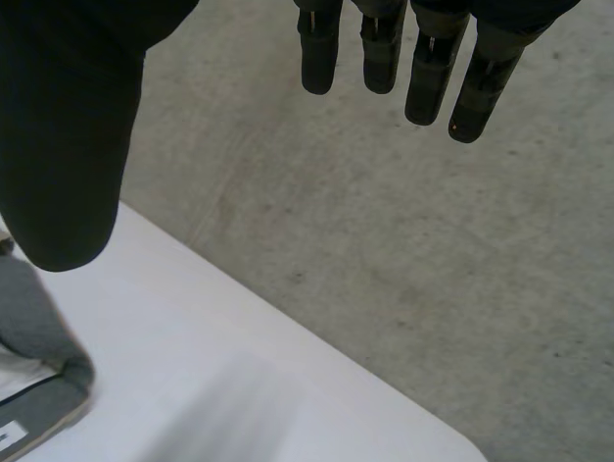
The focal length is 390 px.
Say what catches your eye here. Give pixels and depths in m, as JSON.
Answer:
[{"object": "waistband", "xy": [33, 329], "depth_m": 0.368}]

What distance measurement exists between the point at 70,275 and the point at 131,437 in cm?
24.2

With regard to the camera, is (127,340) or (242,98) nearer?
(127,340)

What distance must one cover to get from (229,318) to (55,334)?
257mm

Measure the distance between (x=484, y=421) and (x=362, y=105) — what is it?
1.920 ft

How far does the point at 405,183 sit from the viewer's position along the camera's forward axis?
651 mm

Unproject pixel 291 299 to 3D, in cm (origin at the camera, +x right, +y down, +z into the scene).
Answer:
(-2.9, 12.7, 72.0)

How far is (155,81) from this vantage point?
28.42 inches

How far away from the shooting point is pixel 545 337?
0.634m

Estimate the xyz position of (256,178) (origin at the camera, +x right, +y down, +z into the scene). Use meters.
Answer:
(-0.093, -0.097, 0.705)

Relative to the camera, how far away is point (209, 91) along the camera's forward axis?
0.703 m

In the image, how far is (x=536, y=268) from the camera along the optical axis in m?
0.624

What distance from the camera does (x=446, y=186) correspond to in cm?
63.8

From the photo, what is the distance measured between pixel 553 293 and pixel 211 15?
0.754 m

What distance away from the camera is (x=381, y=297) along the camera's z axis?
2.245ft

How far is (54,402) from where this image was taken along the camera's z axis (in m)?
0.318

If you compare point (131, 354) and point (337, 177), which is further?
point (337, 177)
